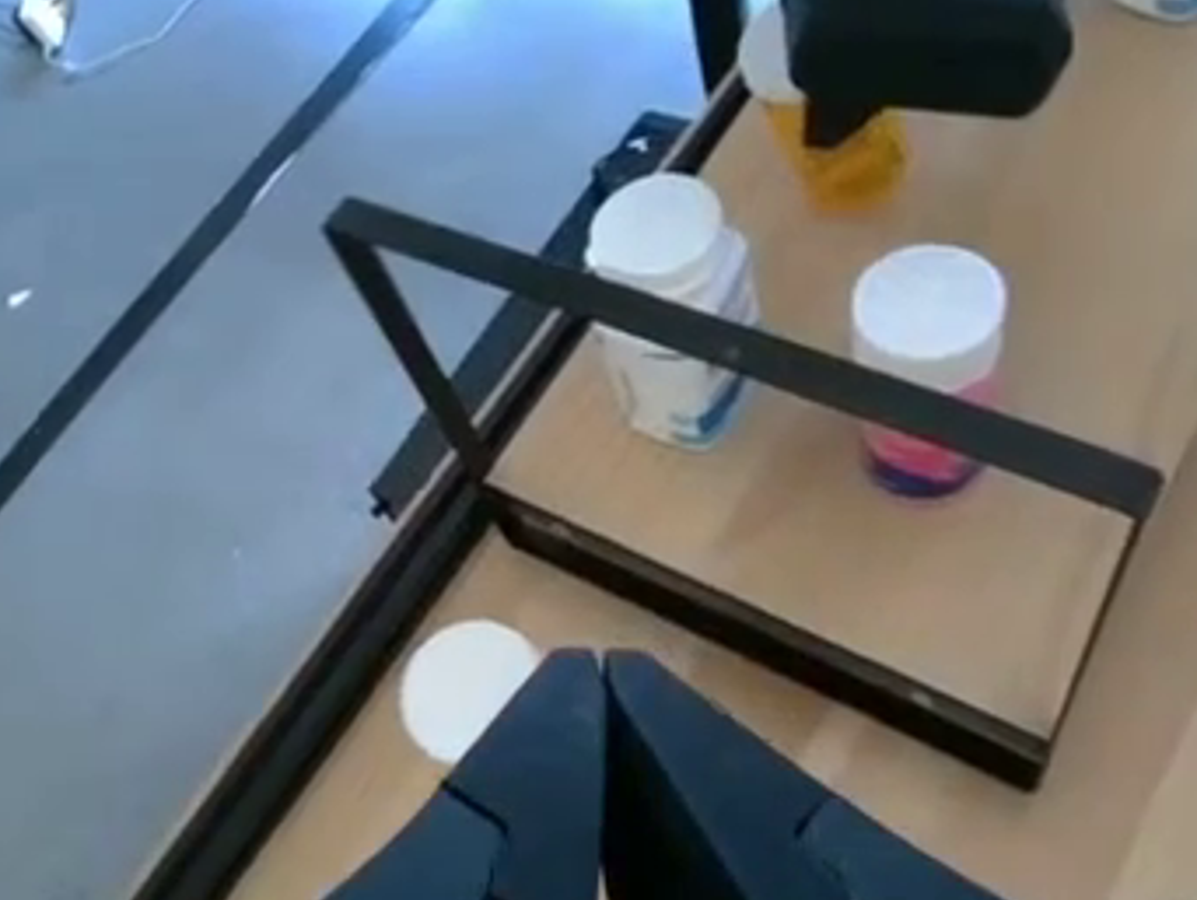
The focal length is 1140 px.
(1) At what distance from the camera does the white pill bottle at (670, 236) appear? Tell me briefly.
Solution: Depth: 319mm.
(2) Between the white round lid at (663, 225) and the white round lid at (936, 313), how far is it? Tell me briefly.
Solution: Roughly 79mm.
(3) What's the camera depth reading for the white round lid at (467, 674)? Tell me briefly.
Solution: Around 347mm.
